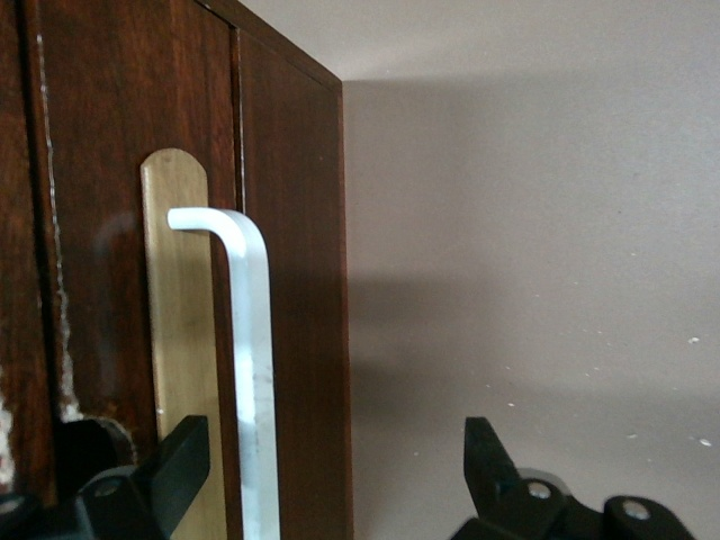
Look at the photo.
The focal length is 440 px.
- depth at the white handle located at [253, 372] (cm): 14.1
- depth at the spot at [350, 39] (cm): 28.3
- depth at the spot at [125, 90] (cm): 13.7
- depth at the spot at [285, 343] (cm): 22.6
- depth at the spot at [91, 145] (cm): 12.7
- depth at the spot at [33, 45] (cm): 11.2
